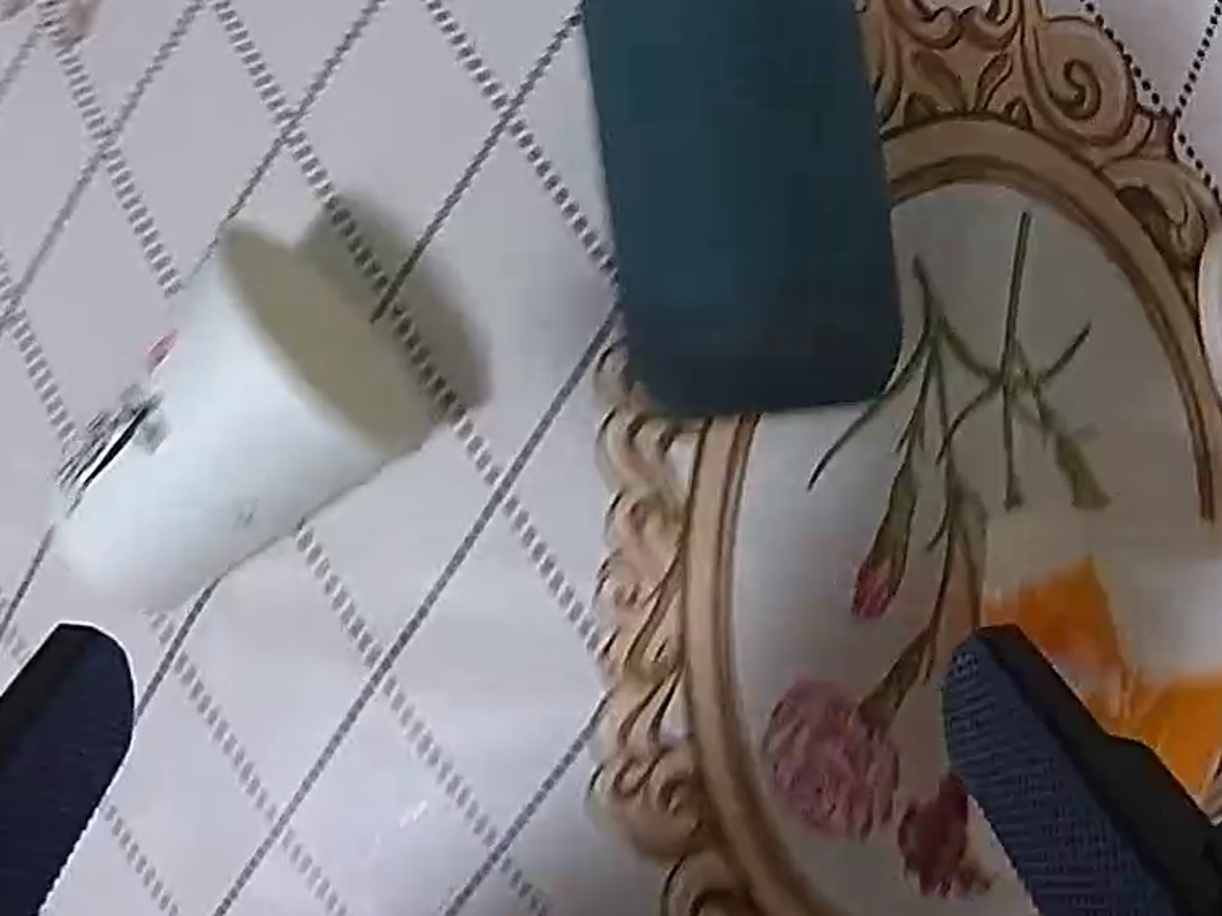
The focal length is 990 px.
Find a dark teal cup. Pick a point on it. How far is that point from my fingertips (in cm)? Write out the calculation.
Where the fingertips would meet: pixel (529, 600), depth ~ 13.1 cm
Dark teal cup: pixel (734, 199), depth ~ 21.4 cm
Ahead = object depth - fingertip depth = 21.4 - 13.1 = 8.3 cm
Right of the fingertips ~ 4.5 cm
Down from the fingertips ~ -6.6 cm
Straight-line distance = sqrt(ahead**2 + right**2 + down**2) = sqrt(8.3**2 + 4.5**2 + (-6.6)**2) = 11.5 cm
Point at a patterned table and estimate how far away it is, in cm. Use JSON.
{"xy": [362, 860], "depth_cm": 26.6}
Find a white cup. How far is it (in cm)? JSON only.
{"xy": [236, 440], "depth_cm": 21.7}
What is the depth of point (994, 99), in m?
0.26
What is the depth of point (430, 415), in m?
0.28
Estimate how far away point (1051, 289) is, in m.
0.25
